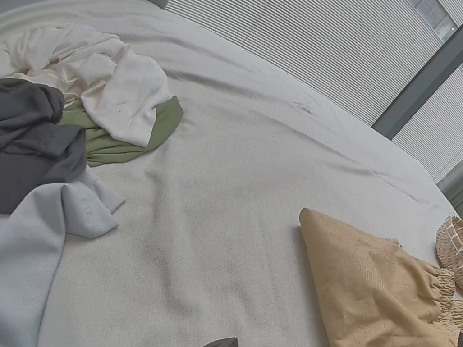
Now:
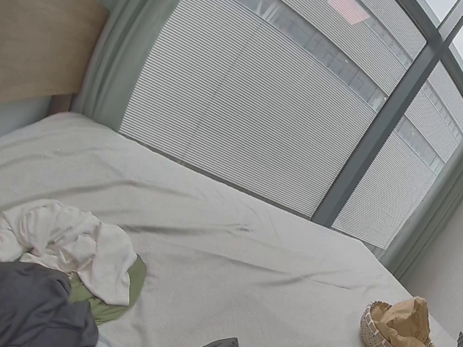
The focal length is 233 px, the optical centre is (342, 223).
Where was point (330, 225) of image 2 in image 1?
[390, 140]
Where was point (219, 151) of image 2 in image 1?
[279, 35]
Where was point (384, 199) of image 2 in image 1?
[454, 122]
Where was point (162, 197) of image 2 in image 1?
[212, 59]
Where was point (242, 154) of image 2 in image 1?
[305, 42]
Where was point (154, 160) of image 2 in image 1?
[205, 33]
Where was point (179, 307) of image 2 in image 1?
[221, 162]
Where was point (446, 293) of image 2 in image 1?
out of view
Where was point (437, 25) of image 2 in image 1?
out of view
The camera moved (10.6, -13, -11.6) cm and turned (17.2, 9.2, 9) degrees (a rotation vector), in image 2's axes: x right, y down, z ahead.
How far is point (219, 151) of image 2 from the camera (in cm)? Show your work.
In image 1: (279, 35)
Lens distortion: too large to triangulate
Estimated depth ≈ 116.3 cm
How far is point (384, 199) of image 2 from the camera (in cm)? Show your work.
In image 1: (454, 122)
Lens distortion: too large to triangulate
Estimated depth ≈ 181.6 cm
